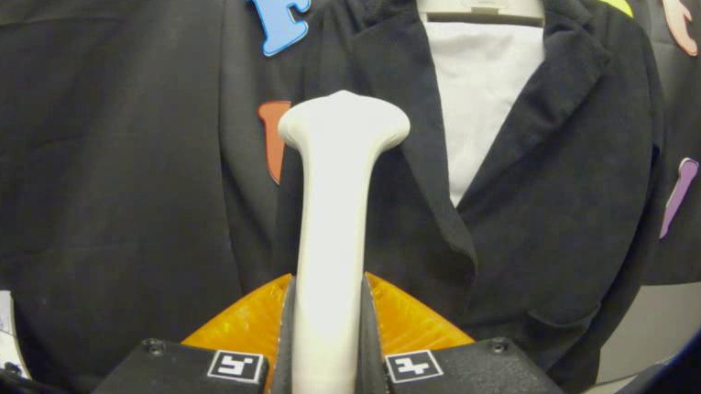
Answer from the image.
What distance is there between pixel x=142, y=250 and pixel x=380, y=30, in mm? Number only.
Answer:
876
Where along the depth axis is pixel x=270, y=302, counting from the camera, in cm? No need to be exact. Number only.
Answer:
11
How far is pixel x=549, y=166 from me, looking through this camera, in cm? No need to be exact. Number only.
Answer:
20
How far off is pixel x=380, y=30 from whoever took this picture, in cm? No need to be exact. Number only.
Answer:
23
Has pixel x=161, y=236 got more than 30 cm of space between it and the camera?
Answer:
yes
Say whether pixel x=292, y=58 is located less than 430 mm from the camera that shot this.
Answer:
no
